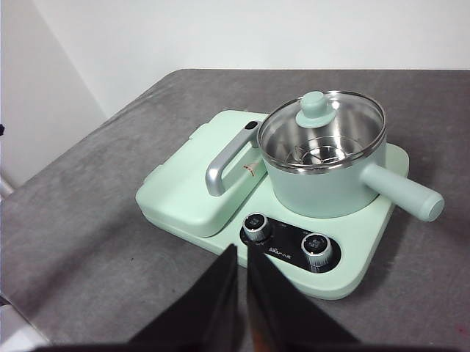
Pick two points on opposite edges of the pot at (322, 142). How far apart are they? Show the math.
True size ≈ 17.1 cm
Edge pixels: (324, 217), (328, 91)
Apparent size = sqrt((328 - 324)^2 + (217 - 91)^2) = 126 px
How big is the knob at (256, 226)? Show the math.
True size ≈ 3.7 cm
Edge pixels: (251, 213), (261, 240)
Apparent size = sqrt((261 - 251)^2 + (240 - 213)^2) = 29 px
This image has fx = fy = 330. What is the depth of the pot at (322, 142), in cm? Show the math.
Distance from the camera = focal length * true size / apparent size = 330 * 17.1 / 126 = 44.8 cm
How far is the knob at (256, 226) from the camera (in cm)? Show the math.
Distance from the camera = focal length * true size / apparent size = 330 * 3.7 / 29 = 42.1 cm
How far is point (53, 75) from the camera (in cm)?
142.5
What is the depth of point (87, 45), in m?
1.338
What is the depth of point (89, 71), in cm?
147.7
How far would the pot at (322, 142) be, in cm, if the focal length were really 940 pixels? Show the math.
Distance from the camera = focal length * true size / apparent size = 940 * 17.1 / 126 = 127.6 cm
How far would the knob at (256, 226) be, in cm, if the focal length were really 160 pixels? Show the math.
Distance from the camera = focal length * true size / apparent size = 160 * 3.7 / 29 = 20.4 cm
